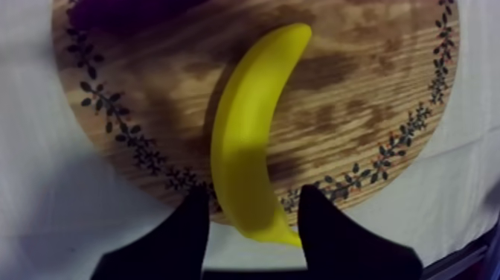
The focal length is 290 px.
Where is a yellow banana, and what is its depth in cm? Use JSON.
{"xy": [249, 141], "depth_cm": 16.5}
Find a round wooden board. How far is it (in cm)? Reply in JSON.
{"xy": [358, 81], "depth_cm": 20.8}
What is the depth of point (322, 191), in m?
0.217
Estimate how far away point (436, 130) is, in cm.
23.3
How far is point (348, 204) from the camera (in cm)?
22.1
